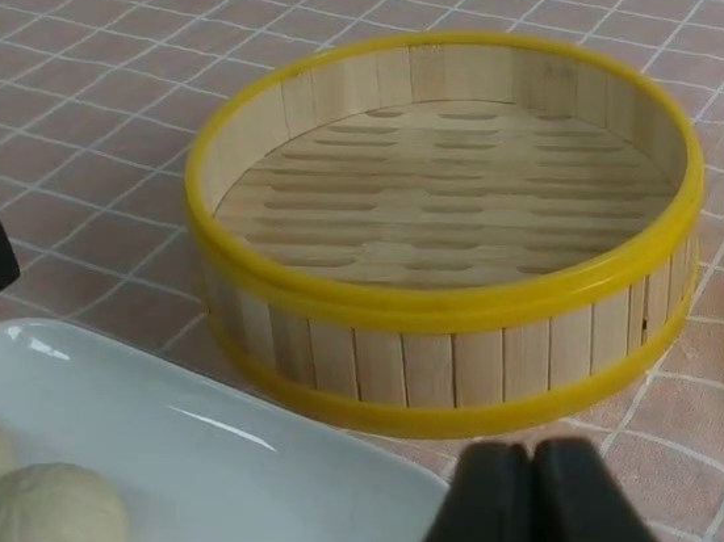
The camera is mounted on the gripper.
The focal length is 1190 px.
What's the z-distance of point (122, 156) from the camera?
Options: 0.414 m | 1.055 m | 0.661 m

0.661 m

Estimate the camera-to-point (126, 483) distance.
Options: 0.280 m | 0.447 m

0.447 m

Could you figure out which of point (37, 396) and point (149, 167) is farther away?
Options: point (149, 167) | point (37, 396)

point (149, 167)

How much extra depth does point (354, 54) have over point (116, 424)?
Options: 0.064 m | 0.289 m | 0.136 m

0.136 m

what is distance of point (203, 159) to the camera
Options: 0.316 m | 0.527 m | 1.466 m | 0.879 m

0.527 m

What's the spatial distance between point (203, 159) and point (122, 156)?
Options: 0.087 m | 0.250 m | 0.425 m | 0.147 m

0.147 m

